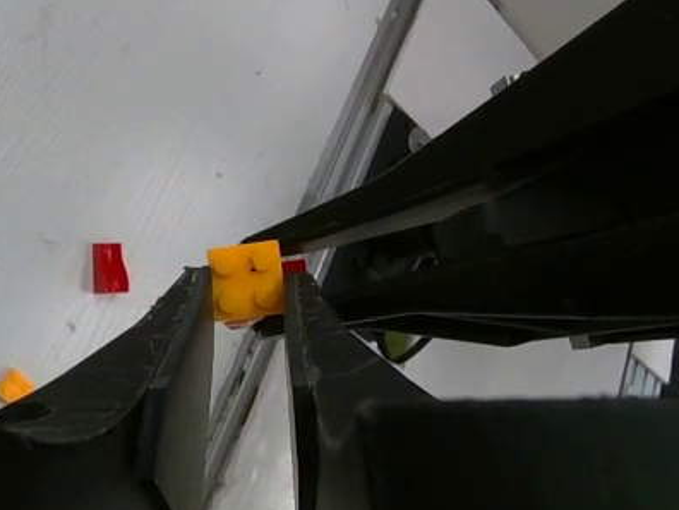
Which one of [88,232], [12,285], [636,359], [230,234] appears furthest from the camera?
[636,359]

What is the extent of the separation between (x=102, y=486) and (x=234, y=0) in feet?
1.575

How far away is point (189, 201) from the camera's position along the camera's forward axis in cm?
45.8

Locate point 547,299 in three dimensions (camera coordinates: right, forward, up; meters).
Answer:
(0.042, 0.142, -0.009)

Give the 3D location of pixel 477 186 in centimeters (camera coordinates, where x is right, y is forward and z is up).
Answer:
(3.0, 15.1, 1.5)

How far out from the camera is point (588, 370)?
0.816 meters

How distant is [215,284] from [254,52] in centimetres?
39.5

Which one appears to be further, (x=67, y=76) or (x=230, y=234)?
(x=230, y=234)

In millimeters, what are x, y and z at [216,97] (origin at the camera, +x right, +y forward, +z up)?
(-90, 478, 115)

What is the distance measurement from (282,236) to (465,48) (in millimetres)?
572

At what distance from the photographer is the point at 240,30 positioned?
0.495m

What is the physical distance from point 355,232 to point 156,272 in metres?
0.302

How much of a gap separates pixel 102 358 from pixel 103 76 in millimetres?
370

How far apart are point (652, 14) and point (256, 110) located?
0.402 m

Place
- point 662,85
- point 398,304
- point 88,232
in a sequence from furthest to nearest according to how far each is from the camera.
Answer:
point 88,232
point 398,304
point 662,85

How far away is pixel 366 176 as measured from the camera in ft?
1.872

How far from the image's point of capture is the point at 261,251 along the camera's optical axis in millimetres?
145

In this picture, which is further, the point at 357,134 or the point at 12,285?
the point at 357,134

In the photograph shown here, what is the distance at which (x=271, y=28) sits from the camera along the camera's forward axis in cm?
51.6

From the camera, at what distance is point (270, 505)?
1.620 feet

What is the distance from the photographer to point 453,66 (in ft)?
2.180

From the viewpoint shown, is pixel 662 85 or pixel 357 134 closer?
pixel 662 85

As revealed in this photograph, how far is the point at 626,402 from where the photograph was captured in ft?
0.119
